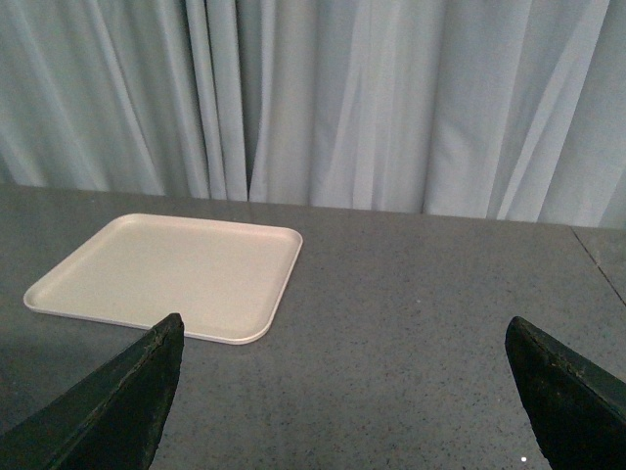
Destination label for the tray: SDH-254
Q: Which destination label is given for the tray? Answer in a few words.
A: SDH-254
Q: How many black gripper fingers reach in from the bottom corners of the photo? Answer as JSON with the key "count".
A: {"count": 2}
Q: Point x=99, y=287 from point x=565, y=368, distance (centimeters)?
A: About 53 centimetres
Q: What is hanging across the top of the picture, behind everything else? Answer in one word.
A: Curtain
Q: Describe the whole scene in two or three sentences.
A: A shallow, pale beige rectangular tray with rounded corners sits on the left side of a dark grey, speckled table. White curtains hang behind the table. Two black gripper fingers reach in from the lower left and lower right.
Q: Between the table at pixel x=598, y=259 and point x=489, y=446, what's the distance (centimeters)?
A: About 37 centimetres
